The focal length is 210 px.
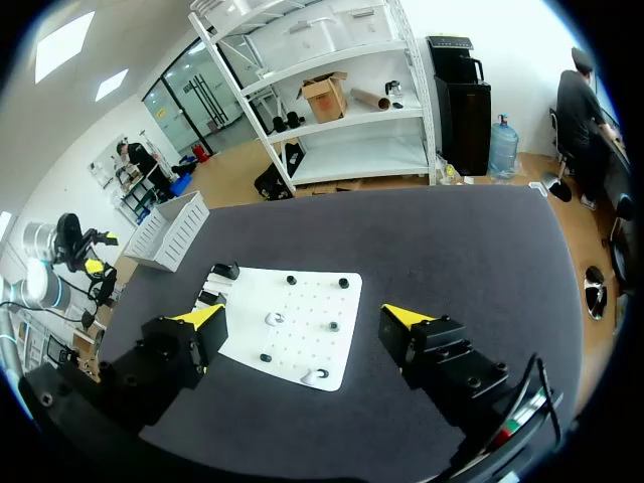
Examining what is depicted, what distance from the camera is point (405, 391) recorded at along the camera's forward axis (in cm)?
16.7

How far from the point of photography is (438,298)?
22.2 centimetres

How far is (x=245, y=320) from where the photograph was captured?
300 mm

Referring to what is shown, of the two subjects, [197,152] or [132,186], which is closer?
[132,186]

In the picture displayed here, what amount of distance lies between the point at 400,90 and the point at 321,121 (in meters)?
0.61

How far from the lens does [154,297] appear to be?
43.8 cm

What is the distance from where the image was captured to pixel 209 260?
1.448 feet

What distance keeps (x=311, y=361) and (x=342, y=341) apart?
0.05 meters

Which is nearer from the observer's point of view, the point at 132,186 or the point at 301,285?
the point at 301,285

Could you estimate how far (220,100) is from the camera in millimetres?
3011

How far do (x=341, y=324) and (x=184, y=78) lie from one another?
14.663 ft

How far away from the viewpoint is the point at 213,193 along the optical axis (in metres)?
2.60

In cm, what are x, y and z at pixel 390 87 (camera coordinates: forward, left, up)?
(108.5, -54.0, 98.1)

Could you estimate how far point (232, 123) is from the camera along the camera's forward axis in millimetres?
3403

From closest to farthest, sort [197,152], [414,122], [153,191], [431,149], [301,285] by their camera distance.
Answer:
[301,285] < [431,149] < [414,122] < [153,191] < [197,152]

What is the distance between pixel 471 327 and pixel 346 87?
1.70 metres

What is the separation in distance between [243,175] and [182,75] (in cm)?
262.3

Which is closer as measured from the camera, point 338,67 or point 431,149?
point 431,149

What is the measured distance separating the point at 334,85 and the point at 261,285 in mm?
1223

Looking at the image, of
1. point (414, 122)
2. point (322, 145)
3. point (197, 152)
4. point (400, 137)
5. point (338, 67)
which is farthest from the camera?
point (197, 152)

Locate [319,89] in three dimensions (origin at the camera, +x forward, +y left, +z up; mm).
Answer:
(1005, -58, 829)

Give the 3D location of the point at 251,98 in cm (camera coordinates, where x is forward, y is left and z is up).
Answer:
(289.6, 96.1, 225.8)

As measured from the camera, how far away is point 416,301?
232mm
